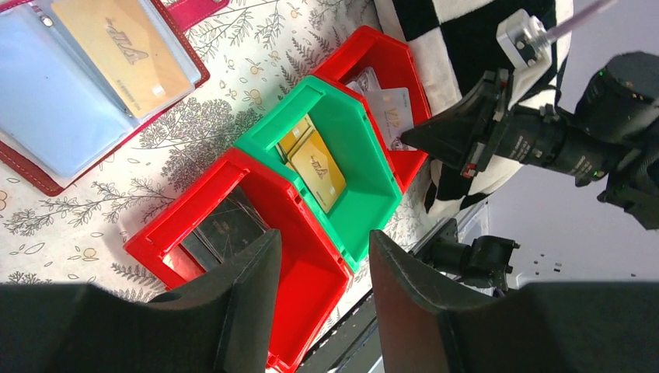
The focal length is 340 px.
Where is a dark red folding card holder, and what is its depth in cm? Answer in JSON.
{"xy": [179, 17], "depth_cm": 28.3}
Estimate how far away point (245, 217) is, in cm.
32.2
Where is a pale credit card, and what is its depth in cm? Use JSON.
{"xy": [110, 27], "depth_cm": 24.0}
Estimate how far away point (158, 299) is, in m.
0.072
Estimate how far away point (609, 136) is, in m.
0.287
